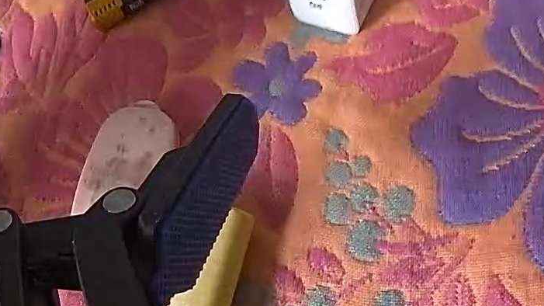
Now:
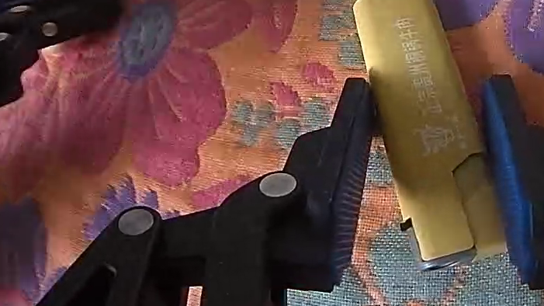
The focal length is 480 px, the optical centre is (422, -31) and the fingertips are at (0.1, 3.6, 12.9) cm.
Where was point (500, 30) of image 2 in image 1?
[519, 229]
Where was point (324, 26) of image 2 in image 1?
[331, 206]
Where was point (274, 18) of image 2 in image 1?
[272, 185]
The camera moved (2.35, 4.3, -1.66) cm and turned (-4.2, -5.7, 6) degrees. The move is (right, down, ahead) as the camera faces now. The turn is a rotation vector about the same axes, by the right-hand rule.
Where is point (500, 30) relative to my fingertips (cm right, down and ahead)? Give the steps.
In image 1: (519, 229)
Lens distortion: too large to triangulate
Depth ≈ 13.7 cm
Right of the camera = (x - centre x) * depth / focal length = (500 - 422) * 13.7 / 480 = 2.2 cm
Down from the camera = (y - centre y) * depth / focal length = (30 - (-31)) * 13.7 / 480 = 1.7 cm
From the fingertips = (right, down, depth) - fingertips = (2.2, 1.7, 13.7) - (0.1, 3.6, 12.9) = (2.1, -1.9, 0.8) cm
Is that point where the fingertips would close? maybe
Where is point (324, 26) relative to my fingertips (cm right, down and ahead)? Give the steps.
In image 1: (331, 206)
Lens distortion: too large to triangulate
Depth ≈ 14.7 cm
Right of the camera = (x - centre x) * depth / focal length = (324 - 422) * 14.7 / 480 = -3.0 cm
Down from the camera = (y - centre y) * depth / focal length = (26 - (-31)) * 14.7 / 480 = 1.7 cm
From the fingertips = (right, down, depth) - fingertips = (-3.0, 1.7, 14.7) - (0.1, 3.6, 12.9) = (-3.1, -1.9, 1.8) cm
Is that point where the fingertips would close? no
